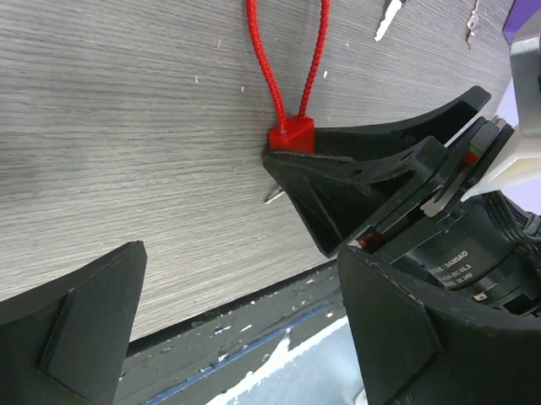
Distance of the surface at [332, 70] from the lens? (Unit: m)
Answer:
0.276 metres from the camera.
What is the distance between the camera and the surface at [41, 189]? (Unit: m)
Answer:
Roughly 0.159 metres from the viewpoint.
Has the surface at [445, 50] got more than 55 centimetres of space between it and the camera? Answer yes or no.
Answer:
no
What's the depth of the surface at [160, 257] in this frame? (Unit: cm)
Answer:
22.8 centimetres, roughly.
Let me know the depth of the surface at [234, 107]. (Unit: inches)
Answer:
Looks like 8.7 inches.
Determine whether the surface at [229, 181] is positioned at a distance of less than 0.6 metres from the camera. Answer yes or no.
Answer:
yes
